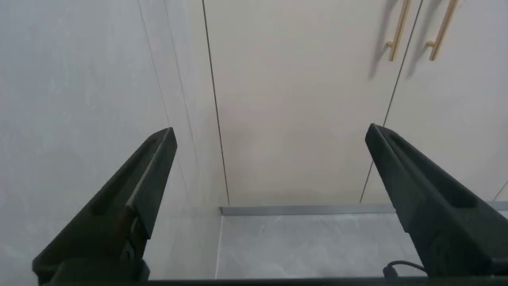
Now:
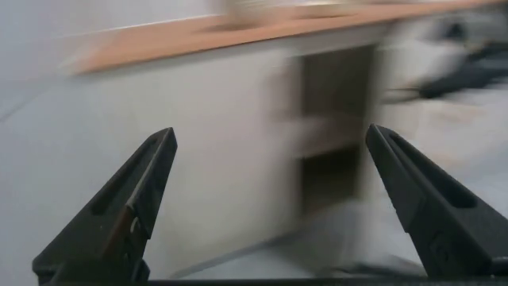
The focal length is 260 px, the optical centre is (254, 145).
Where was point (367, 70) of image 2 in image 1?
out of view
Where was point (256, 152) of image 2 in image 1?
[340, 93]
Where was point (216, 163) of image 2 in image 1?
[290, 94]
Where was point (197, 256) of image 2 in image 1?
[243, 201]
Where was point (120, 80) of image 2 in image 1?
out of view
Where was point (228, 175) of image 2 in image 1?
[300, 114]
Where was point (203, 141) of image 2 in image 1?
[282, 62]
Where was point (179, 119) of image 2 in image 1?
[261, 25]
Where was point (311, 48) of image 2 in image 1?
out of view
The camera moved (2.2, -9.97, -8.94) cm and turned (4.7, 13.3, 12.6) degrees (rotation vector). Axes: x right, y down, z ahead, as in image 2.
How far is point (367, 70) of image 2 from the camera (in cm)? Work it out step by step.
Match in image 1: out of view, so can't triangulate
Depth by eye ≈ 62.5 cm
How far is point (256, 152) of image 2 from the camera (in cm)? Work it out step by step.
Match in image 1: (340, 93)
Lens distortion: small
Corrected for the turn = (340, 93) rotated by (-4.7, -13.3, -12.6) degrees = (266, 106)
Parallax in y = 106 − 152 = -46 px
Pixels from centre = 106 − 145 = -39 px
Depth = (focal length × move down − pixels from centre × move ahead) / parallax = (260 × (-9.97) − (-39) × (-8.94)) / (-46) = (-2592.2 − 348.66) / (-46) = -2940.86 / (-46) = 63.9 cm
